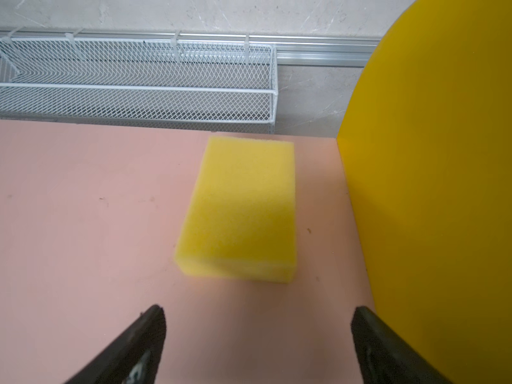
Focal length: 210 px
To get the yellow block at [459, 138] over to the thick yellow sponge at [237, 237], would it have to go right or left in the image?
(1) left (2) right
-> 1
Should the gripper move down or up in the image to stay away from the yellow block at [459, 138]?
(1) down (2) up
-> 1
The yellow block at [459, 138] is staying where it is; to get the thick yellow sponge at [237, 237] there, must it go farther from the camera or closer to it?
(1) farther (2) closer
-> 2
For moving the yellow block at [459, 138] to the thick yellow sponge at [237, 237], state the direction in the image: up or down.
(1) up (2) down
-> 2
